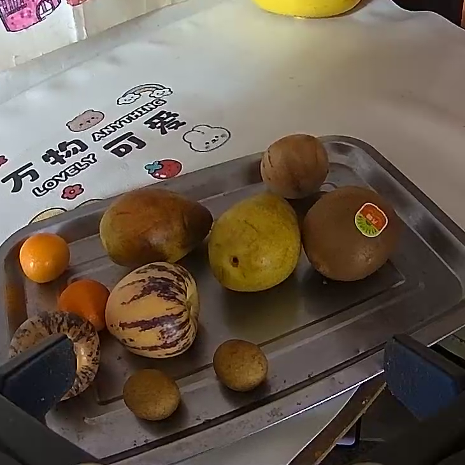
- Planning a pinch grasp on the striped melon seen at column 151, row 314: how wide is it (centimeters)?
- 5.0 centimeters
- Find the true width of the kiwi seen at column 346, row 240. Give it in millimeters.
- I'd estimate 59 millimeters.
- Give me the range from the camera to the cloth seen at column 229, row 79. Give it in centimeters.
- 49.8 centimeters or so.
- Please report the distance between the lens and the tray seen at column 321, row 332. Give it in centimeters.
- It's roughly 27.0 centimeters from the lens.
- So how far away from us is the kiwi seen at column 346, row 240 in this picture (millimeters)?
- The kiwi seen at column 346, row 240 sits about 266 millimeters away.
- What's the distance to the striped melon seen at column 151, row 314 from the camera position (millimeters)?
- 239 millimeters, roughly.
